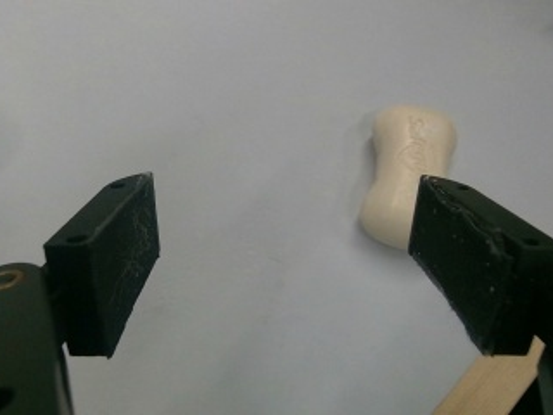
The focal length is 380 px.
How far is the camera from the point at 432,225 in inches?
3.88

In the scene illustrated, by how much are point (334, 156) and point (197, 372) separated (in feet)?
0.498

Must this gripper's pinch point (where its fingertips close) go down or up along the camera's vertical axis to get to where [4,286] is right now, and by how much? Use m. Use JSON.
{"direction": "down", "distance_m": 0.019}

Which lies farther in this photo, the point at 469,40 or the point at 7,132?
the point at 469,40

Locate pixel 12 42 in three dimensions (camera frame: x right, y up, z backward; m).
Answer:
(-0.198, 0.124, -0.271)

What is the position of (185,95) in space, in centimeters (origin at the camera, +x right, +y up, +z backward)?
(-6.4, 7.8, -26.0)

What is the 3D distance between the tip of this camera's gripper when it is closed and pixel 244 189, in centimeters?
12.5

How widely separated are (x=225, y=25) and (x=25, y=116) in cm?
16.0

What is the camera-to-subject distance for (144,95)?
25.8 centimetres

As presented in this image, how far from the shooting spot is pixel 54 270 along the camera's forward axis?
0.230 feet

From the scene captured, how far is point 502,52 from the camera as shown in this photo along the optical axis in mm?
298

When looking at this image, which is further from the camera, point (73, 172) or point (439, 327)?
point (73, 172)

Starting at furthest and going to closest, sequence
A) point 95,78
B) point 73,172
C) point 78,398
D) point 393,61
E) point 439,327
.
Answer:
point 393,61 → point 95,78 → point 73,172 → point 439,327 → point 78,398

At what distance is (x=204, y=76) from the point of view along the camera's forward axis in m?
0.268

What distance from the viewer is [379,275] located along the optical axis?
213 millimetres

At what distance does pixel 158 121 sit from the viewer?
249 millimetres

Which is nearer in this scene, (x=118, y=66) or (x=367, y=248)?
(x=367, y=248)

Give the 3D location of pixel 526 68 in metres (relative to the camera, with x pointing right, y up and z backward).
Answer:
(0.191, 0.107, -0.293)

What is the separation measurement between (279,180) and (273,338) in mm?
94

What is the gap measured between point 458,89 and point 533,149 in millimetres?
65

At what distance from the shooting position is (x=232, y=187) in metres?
0.231

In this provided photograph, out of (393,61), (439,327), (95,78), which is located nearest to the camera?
(439,327)

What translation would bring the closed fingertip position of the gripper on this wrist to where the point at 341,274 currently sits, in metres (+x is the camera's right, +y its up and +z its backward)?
(0.036, -0.042, -0.104)

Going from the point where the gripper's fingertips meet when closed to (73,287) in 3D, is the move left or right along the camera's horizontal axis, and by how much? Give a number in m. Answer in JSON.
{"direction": "left", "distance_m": 0.040}

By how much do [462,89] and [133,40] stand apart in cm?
24.7

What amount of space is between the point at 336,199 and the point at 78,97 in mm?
189

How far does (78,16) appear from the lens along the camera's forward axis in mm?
287
